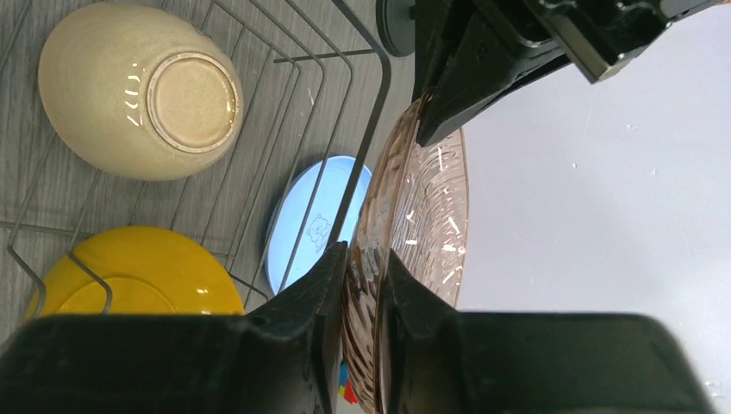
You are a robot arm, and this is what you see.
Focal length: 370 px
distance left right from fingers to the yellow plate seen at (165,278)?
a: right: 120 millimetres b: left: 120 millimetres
b
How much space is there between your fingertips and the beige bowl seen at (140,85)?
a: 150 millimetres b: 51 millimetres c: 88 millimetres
a
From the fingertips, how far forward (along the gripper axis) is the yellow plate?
28 millimetres
